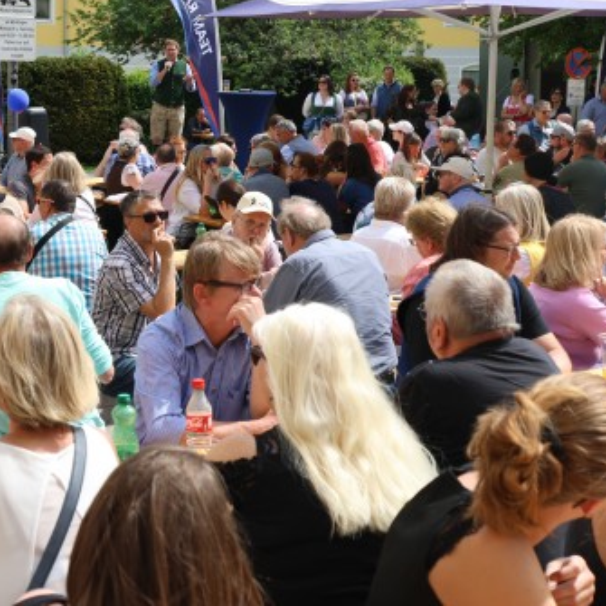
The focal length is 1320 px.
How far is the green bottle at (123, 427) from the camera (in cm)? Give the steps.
Endpoints: (120, 394), (127, 459)
Actual size ≈ 23.3 cm
Apparent size = √((127 - 120)² + (459 - 394)²) = 65 px
Depth = focal length × actual size / apparent size = 1320 × 23.3 / 65 = 473.2 cm
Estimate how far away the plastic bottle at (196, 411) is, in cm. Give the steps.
Endpoints: (198, 377), (198, 452)
Actual size ≈ 25.6 cm
Apparent size = 452 - 377 = 75 px
Depth = focal length × actual size / apparent size = 1320 × 25.6 / 75 = 450.6 cm
